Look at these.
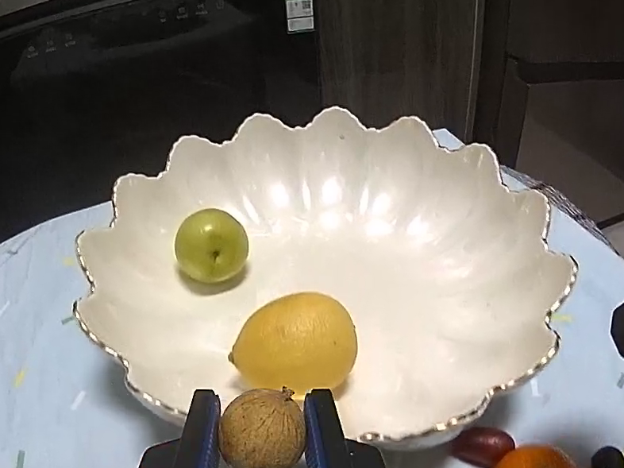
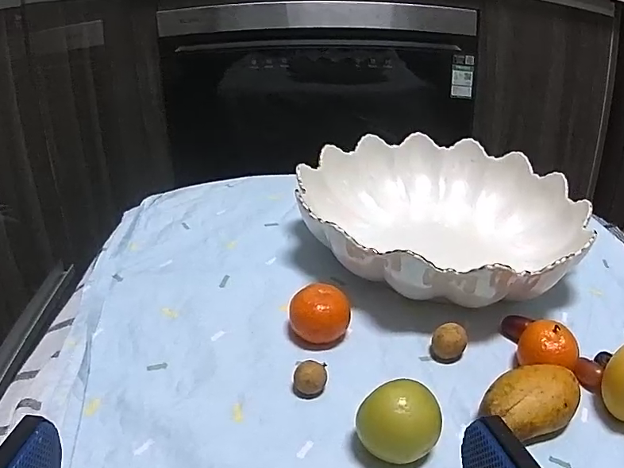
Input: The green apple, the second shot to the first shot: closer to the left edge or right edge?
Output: Left edge
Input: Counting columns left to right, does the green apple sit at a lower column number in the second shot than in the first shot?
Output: No
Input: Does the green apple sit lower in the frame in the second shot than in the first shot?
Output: Yes
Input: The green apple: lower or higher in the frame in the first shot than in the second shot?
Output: Higher
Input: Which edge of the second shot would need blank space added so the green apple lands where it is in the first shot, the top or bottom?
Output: Bottom
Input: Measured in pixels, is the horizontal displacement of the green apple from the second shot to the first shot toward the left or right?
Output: Left
